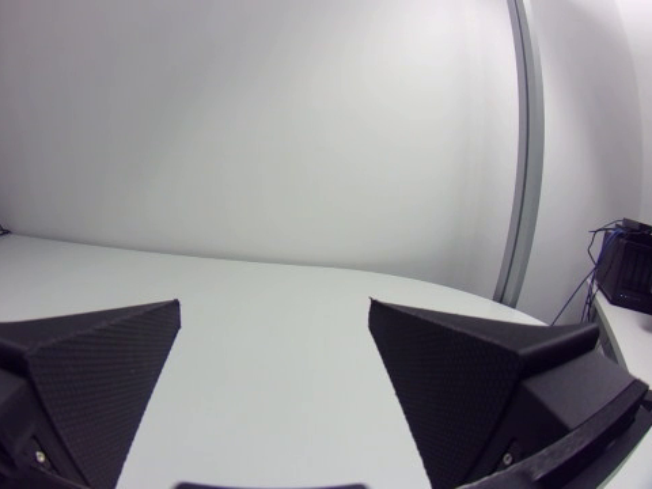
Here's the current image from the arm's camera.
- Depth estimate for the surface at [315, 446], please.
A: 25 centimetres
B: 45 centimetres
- A: 25 centimetres
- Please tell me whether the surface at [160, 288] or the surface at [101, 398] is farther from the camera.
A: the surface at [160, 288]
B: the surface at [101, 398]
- A: the surface at [160, 288]
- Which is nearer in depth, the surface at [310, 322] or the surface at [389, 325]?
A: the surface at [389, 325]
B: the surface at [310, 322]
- A: the surface at [389, 325]
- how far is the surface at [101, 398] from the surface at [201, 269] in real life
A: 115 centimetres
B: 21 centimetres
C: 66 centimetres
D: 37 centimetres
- C: 66 centimetres
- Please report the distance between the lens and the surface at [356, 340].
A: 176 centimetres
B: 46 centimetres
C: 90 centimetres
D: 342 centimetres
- B: 46 centimetres
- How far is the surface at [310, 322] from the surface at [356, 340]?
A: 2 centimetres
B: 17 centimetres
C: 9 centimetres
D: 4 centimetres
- C: 9 centimetres
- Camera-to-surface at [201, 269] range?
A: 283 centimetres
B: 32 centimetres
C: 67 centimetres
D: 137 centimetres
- C: 67 centimetres
